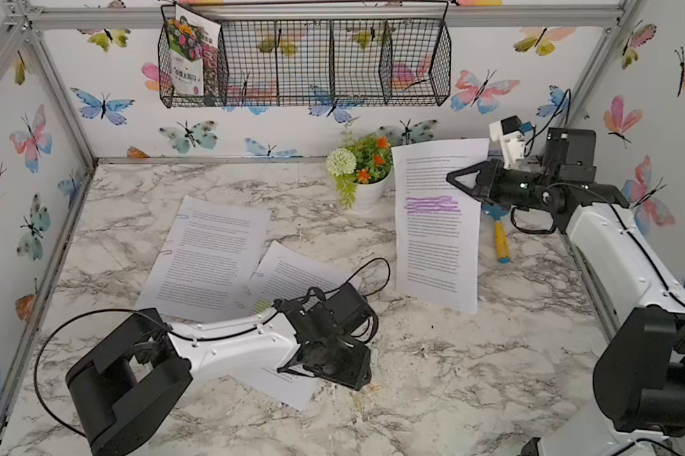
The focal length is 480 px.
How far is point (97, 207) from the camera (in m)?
1.147
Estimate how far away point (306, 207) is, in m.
1.137
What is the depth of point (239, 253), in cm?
104.9
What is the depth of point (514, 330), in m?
0.947
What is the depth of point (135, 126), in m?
1.188
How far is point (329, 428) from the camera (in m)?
0.827
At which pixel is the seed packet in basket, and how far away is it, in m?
(190, 37), 0.901 m
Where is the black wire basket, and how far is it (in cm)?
(355, 51), 98.7 cm
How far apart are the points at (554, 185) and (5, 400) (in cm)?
101.2
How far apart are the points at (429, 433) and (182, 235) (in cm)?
64.1
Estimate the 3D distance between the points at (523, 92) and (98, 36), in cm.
95.5
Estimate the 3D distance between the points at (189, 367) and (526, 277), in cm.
80.4
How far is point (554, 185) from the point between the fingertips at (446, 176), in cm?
21.4
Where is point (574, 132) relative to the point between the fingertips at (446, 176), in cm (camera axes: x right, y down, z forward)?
12.1, -5.0, -18.1
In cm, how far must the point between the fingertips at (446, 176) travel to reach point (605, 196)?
26.6
